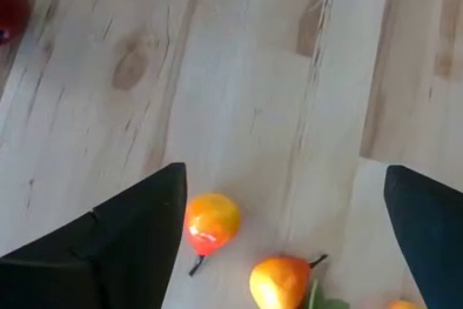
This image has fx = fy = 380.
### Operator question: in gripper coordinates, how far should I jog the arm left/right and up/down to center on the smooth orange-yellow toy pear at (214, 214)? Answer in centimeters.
3 centimeters left and 6 centimeters down

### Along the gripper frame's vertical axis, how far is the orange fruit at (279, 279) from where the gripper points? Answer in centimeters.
10 centimeters down

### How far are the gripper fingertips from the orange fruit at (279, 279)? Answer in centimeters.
12 centimeters

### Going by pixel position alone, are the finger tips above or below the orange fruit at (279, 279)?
above

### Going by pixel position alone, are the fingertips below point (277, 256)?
no

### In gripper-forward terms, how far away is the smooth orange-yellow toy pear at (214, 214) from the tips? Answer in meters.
0.08 meters

